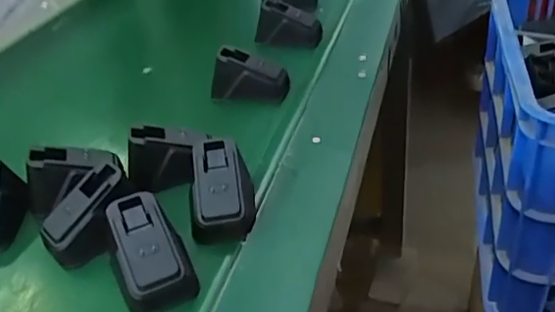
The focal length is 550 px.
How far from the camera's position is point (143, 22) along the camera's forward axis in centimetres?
112.3

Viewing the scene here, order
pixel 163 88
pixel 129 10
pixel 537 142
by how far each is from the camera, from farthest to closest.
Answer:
pixel 163 88 → pixel 129 10 → pixel 537 142

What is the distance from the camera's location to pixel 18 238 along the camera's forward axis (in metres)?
0.384

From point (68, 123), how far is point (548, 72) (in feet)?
3.872

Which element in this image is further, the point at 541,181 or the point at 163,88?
the point at 163,88

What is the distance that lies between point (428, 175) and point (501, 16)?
0.777 meters

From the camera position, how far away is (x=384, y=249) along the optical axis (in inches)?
46.15

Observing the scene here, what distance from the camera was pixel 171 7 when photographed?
3.576 feet

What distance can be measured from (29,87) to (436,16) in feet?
3.319

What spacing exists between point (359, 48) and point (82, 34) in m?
0.808

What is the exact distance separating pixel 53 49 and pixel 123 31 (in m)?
0.220

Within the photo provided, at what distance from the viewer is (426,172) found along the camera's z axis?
4.526 feet

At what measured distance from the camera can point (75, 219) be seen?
35.3 cm

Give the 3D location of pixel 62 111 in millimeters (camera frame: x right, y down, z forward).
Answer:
(-553, -115, 1406)

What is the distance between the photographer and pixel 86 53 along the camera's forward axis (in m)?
1.268

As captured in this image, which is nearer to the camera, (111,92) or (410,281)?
(410,281)

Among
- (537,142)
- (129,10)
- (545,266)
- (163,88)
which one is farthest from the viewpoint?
(163,88)

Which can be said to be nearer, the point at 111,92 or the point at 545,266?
the point at 545,266

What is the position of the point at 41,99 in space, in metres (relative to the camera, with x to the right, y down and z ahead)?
(-0.600, -0.143, 1.391)

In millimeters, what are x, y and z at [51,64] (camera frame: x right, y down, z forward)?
(-543, -220, 1315)

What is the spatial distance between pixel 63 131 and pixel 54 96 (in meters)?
0.114

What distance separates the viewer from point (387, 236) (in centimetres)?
116.8

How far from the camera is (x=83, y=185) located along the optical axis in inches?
14.51
